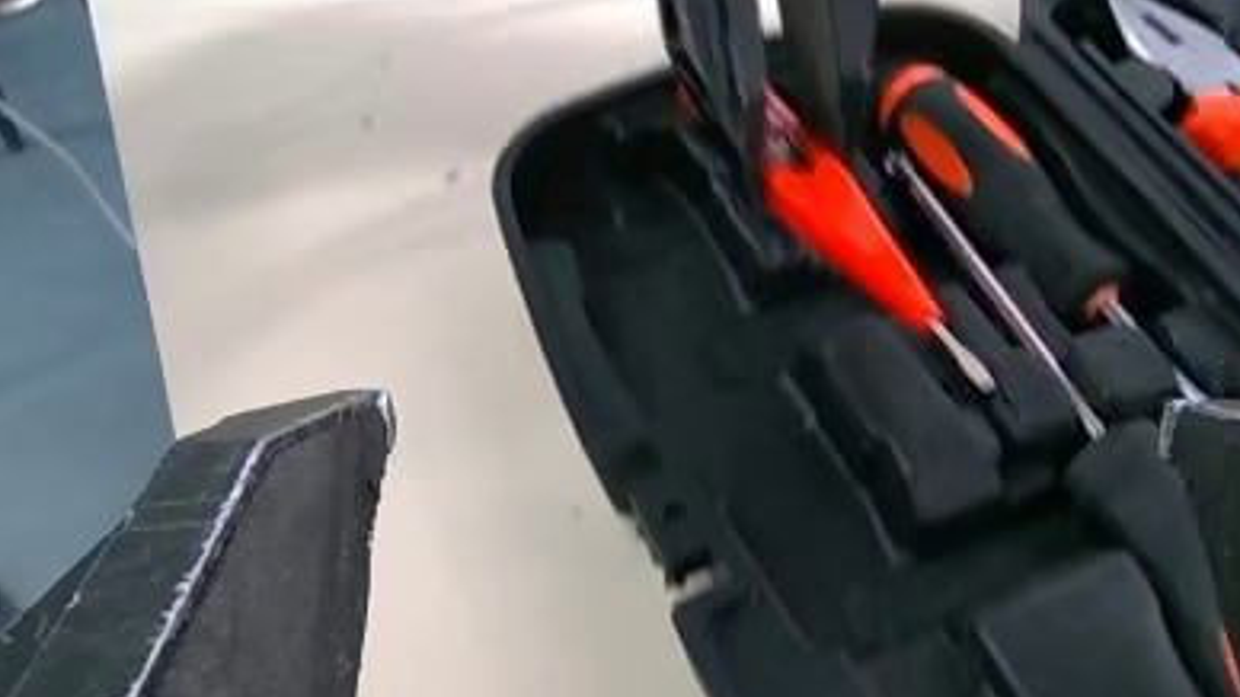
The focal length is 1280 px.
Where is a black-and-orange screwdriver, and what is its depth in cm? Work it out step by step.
Pixel: (957, 139)
Edge pixels: (972, 238), (1047, 177)
Apparent span = sqrt((1047 - 972)^2 + (238 - 177)^2) = 97 px
Physical span: about 2.2 cm
Depth = focal length * physical span / apparent span = 1280 * 2.2 / 97 = 29.0 cm
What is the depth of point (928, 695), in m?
0.231
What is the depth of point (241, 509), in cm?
7.1
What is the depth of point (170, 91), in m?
0.367
